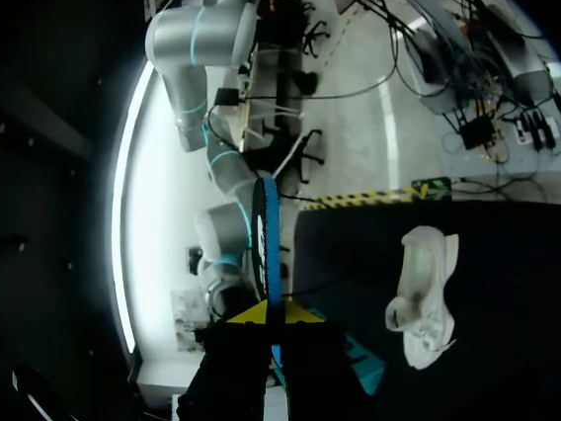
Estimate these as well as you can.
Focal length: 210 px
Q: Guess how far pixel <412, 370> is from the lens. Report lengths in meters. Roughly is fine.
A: 0.3
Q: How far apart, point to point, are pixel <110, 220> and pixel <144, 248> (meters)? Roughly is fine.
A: 0.8
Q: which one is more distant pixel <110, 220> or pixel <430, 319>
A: pixel <110, 220>
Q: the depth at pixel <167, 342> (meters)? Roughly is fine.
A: 2.6
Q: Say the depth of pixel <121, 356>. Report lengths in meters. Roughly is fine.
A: 2.0
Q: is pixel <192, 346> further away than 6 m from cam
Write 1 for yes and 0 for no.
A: 0
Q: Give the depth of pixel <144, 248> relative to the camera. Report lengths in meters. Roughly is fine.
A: 2.6
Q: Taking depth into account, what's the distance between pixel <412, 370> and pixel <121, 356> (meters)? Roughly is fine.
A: 3.9
